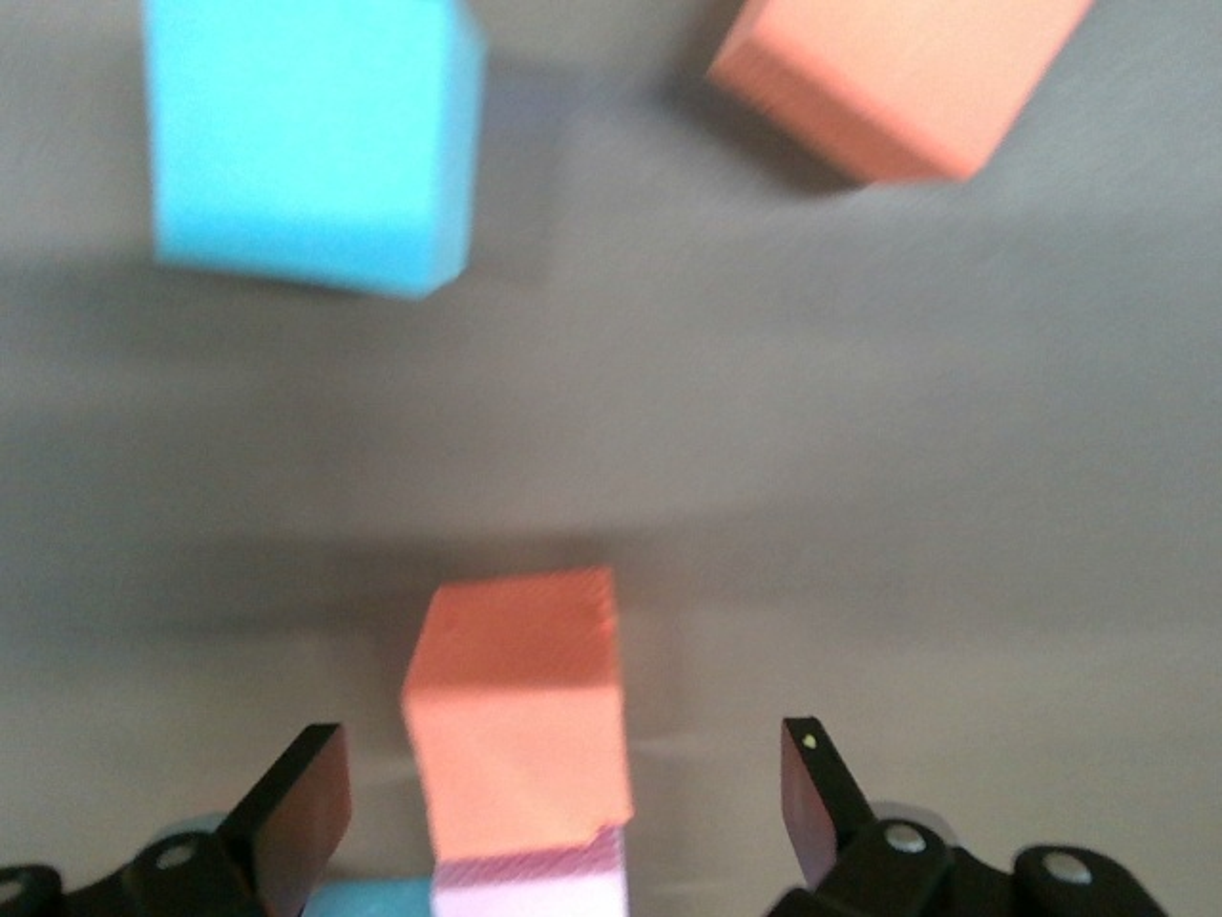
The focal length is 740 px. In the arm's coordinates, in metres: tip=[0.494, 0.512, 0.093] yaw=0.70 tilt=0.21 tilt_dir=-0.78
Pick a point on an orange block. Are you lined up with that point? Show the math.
Orange block: at (518, 709)
Where the gripper would land: (575, 548)
Error right in the image ≈ -0.015 m
Error up in the image ≈ -0.019 m
Image right, in the arm's axes = (cos(yaw), sin(yaw)) = (cos(0.70), sin(0.70)) = (0.765, 0.644)
Image up, in the arm's axes = (-sin(yaw), cos(yaw)) = (-0.644, 0.765)
Move = error right × image right + error up × image up = -0.015 × (0.765, 0.644) + (-0.019) × (-0.644, 0.765) = (0.001, -0.024) m
Goal = tip + move = (0.494, 0.512) + (0.001, -0.024) = (0.495, 0.488) m
Length of the move = √(0.001² + (-0.024)²) = 0.024 m
Lined up (within 0.02 m)? 0.024 ≥ 0.02, so no
